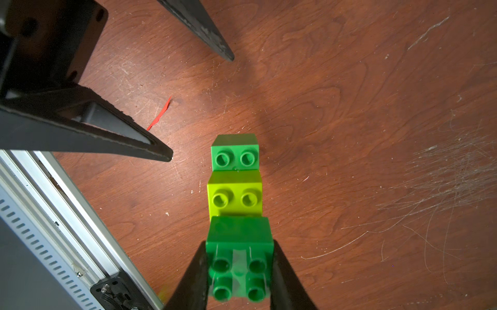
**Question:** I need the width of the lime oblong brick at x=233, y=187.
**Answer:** 0.031 m.

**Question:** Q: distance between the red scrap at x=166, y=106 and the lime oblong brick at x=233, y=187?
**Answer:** 0.182 m.

